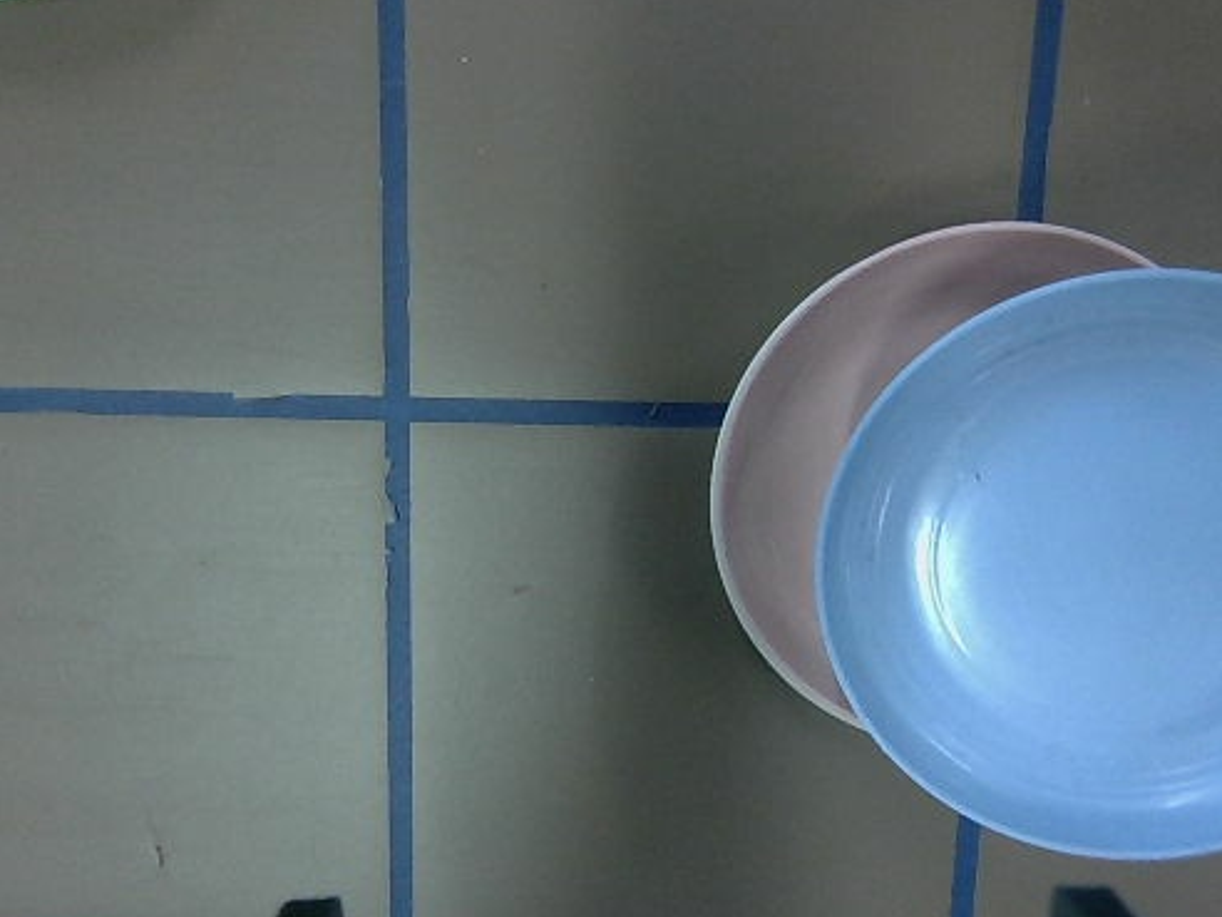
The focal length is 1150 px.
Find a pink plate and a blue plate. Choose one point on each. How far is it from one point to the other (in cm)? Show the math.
Pink plate: at (833, 354), depth ≈ 43.6 cm
Blue plate: at (1104, 600), depth ≈ 42.1 cm
Offset in the image plane ≈ 13.3 cm
Depth offset = 43.6 - 42.1 = 1.5 cm
Distance = √(offset in the image plane² + depth offset²) = √(13.3² + 1.5²) = 13.4 cm
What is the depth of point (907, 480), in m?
0.409
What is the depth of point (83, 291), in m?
0.443
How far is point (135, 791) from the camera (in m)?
0.484
